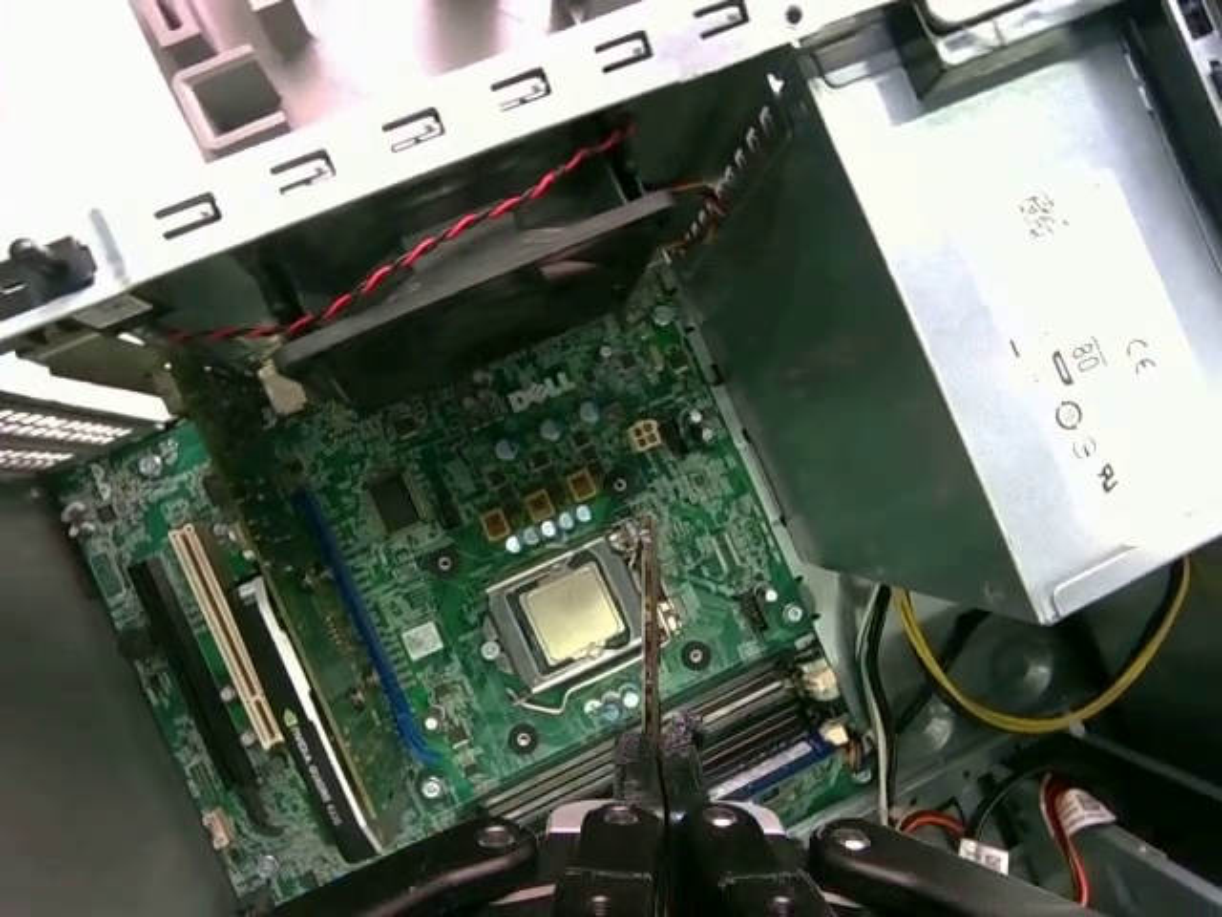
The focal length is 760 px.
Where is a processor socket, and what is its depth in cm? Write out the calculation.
Location: (566, 616)
Edge pixels: (546, 560), (594, 672)
Apparent size = √((594 − 546)² + (672 − 560)²) = 122 px
True size ≈ 4.8 cm
Distance from the camera = focal length × true size ÷ apparent size = 760 × 4.8 ÷ 122 = 29.9 cm
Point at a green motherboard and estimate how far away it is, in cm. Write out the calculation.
Location: (434, 543)
Edge pixels: (128, 654), (773, 538)
Apparent size = √((773 − 128)² + (654 − 538)²) = 655 px
True size ≈ 24.9 cm
Distance from the camera = focal length × true size ÷ apparent size = 760 × 24.9 ÷ 655 = 28.9 cm
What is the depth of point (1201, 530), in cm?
17.4
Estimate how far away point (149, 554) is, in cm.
28.0
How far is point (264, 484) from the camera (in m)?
0.25
